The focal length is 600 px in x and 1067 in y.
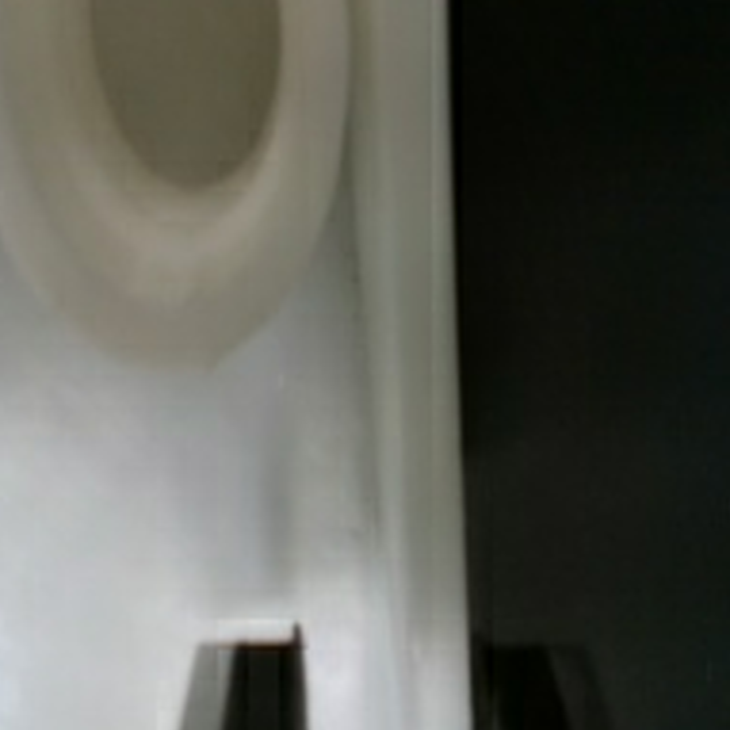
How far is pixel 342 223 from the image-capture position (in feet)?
0.260

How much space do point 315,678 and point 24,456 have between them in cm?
4.7

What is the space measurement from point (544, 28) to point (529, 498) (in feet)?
0.126

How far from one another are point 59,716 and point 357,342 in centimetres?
5.5

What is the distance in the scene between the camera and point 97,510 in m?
0.084

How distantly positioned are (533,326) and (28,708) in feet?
0.263

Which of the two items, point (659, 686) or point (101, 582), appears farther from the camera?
point (659, 686)

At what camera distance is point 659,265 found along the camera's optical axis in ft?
0.286

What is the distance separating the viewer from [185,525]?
0.087 m

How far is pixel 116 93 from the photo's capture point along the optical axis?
2.83 inches

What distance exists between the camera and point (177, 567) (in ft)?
0.290

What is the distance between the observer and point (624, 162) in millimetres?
83

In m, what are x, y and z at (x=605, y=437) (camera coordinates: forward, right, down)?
(0.092, 0.036, 0.006)

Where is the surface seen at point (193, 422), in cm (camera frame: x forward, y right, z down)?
(8.5, -2.4, 0.5)

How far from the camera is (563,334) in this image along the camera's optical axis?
8.7 centimetres

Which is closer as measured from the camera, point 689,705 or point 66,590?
point 66,590

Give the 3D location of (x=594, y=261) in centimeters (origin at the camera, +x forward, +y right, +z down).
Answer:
(8.5, 3.2, -0.8)

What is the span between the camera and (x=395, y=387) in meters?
0.082

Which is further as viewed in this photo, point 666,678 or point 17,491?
point 666,678

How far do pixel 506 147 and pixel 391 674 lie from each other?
0.158 ft
